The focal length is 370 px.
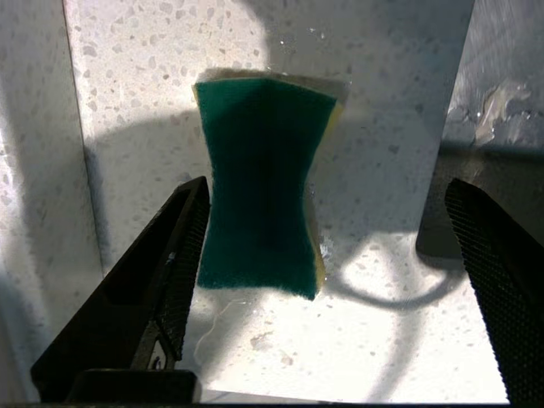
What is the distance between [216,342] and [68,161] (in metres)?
0.12

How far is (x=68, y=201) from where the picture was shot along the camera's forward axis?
165 millimetres

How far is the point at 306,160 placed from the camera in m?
0.15

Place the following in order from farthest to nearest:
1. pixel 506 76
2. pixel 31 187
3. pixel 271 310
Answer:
pixel 506 76
pixel 271 310
pixel 31 187

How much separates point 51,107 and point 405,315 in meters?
0.19

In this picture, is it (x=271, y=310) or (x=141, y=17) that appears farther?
(x=271, y=310)

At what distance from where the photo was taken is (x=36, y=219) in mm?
147

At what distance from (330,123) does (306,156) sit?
0.060 ft

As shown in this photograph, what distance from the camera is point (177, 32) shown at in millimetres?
150

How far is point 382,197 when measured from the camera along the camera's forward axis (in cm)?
16.6

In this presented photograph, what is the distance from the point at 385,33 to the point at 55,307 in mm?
176

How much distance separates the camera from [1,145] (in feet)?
0.43

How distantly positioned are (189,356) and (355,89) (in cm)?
17.2

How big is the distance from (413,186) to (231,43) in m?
0.10

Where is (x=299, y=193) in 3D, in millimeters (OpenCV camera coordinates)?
(12, -4, 158)

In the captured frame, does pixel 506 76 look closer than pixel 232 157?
No

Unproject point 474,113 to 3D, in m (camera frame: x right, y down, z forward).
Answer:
(0.195, -0.088, 0.343)

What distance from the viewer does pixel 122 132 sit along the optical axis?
0.17 m

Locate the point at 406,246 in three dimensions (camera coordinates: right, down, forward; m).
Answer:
(0.065, 0.021, 0.174)

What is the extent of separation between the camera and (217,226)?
0.16m

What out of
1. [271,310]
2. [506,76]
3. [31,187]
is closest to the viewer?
[31,187]

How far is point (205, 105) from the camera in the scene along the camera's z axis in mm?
147
